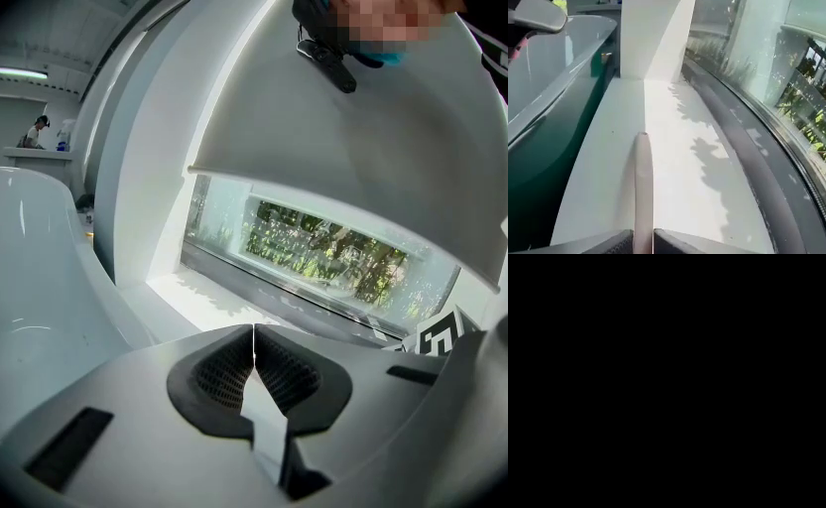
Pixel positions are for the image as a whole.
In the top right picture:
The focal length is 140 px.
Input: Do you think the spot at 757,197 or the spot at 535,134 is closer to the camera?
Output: the spot at 535,134
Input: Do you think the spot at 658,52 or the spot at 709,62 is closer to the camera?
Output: the spot at 658,52
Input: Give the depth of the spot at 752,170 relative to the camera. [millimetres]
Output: around 227 mm
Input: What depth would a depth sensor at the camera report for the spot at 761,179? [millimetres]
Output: around 204 mm
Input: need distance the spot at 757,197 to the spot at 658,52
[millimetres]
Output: around 477 mm
